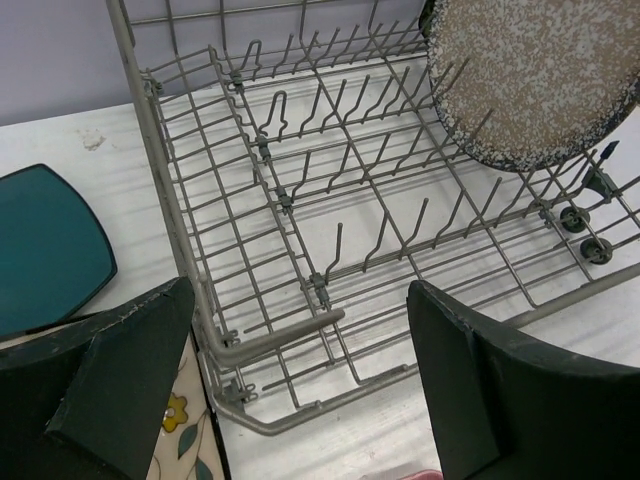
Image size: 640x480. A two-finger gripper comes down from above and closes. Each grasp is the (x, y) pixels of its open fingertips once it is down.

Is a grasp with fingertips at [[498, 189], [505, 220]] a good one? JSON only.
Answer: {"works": false, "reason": "blocked"}

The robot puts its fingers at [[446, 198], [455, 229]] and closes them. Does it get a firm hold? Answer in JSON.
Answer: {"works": true}

